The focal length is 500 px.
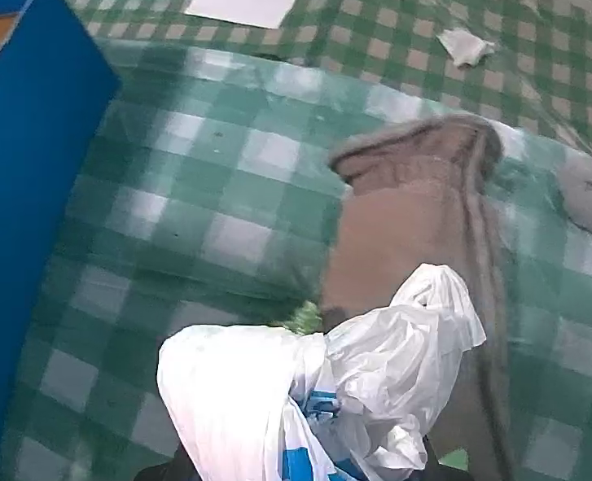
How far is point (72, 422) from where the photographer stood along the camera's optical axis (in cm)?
26.1

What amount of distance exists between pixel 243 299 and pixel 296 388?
0.190 metres

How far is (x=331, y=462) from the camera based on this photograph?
83 mm

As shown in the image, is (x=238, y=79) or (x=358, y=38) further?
(x=358, y=38)

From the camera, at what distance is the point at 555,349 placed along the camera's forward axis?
0.247 metres

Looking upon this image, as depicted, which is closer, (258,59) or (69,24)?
(69,24)

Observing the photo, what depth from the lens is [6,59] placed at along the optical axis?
0.724 ft

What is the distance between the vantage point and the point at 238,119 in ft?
1.031

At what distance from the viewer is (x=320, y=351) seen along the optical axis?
0.091 m

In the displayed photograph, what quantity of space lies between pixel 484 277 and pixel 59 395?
0.247 m

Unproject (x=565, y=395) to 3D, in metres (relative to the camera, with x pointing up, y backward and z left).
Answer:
(-0.081, -0.238, -0.149)

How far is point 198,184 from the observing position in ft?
0.991

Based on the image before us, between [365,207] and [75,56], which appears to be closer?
[365,207]

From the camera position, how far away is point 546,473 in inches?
8.87

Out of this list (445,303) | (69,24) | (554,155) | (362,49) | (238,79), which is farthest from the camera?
(362,49)

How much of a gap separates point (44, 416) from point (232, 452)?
0.239m

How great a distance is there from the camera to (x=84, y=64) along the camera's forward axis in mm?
291

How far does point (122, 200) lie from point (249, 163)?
0.274 feet

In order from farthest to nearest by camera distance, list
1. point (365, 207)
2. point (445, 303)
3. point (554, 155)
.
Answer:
point (554, 155) → point (365, 207) → point (445, 303)

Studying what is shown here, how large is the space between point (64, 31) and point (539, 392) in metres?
0.343

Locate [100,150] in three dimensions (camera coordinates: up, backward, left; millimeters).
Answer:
(64, -320, 132)

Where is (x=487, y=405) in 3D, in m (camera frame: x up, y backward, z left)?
(-0.077, -0.219, -0.092)

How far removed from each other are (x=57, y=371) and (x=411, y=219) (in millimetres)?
221
